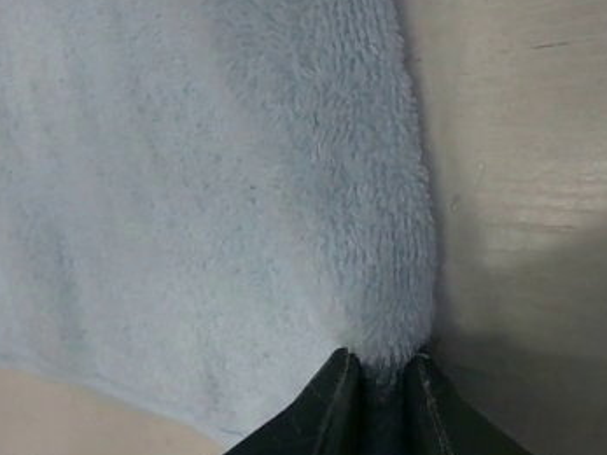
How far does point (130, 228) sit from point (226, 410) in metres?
0.061

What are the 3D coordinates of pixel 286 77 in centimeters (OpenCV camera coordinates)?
(-0.3, -3.1, 14.6)

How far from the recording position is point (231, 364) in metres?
0.192

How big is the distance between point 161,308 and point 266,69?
93mm

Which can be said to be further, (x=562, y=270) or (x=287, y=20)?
(x=287, y=20)

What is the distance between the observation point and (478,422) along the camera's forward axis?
9.6 cm

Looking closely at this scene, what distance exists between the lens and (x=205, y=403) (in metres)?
0.212

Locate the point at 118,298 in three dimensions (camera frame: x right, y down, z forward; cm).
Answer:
(-6.0, 2.4, 23.3)

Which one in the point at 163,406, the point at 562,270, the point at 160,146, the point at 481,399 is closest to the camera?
the point at 562,270

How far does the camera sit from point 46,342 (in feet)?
0.958

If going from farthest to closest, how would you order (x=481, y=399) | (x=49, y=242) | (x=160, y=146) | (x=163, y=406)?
(x=49, y=242) → (x=163, y=406) → (x=160, y=146) → (x=481, y=399)

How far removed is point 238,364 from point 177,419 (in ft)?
0.178

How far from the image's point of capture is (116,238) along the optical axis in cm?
22.2

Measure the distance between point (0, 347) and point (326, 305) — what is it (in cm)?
23.6

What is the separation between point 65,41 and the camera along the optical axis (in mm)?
206

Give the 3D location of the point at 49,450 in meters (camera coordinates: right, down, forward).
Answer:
(-0.134, 0.119, 0.374)

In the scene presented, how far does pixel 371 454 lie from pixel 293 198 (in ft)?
0.190

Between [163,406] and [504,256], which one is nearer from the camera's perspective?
[504,256]

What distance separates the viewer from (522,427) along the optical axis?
5.22 inches

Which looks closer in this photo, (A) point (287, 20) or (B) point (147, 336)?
(A) point (287, 20)

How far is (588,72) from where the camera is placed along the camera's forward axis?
0.103 metres

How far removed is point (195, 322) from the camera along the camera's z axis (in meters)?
0.201

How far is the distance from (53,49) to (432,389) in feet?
0.517
